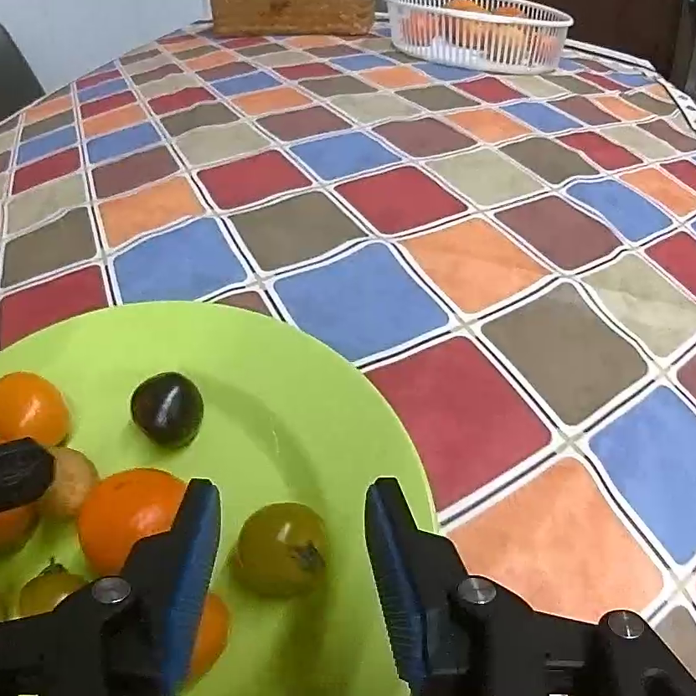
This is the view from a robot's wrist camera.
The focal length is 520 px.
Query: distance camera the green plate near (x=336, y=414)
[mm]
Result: About 183 mm.
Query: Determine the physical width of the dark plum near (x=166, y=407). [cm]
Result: Around 2.8 cm, I'd say.
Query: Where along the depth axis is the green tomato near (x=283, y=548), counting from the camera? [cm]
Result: Estimated at 14.4 cm.
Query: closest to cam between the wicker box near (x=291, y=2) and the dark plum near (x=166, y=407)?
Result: That would be the dark plum.
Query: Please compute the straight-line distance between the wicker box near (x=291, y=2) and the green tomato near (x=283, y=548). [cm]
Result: They're about 77.8 cm apart.
